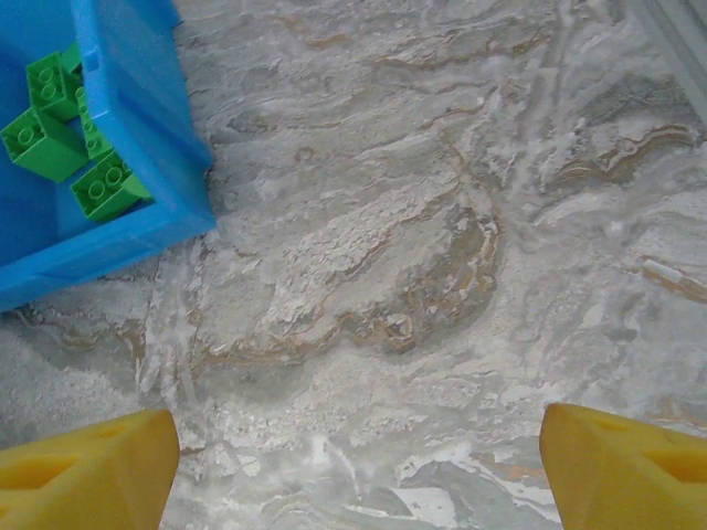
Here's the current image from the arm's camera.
Prompt: To get my fingers lined up with the green brick @ (42, 146), which way and how far do I move sideways?
Response: Left 22.2 cm

